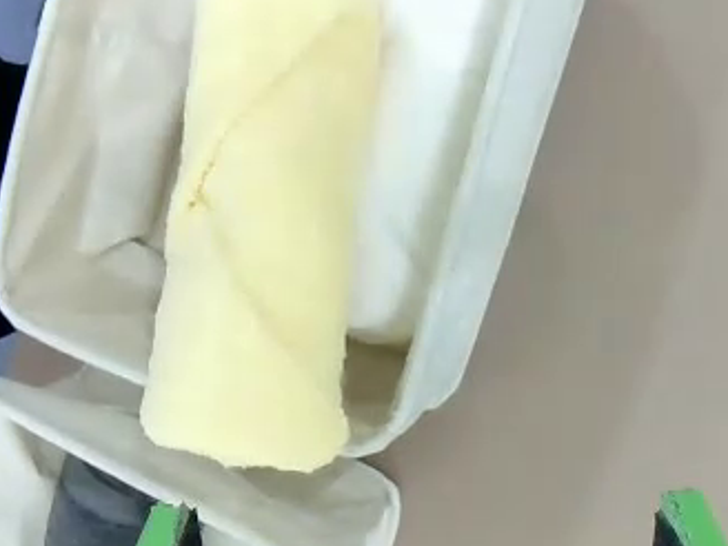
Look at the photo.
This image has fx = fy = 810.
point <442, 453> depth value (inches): 17
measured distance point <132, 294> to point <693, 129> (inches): 12
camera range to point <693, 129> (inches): 15
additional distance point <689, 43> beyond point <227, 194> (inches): 3
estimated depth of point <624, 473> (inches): 16
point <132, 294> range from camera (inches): 17
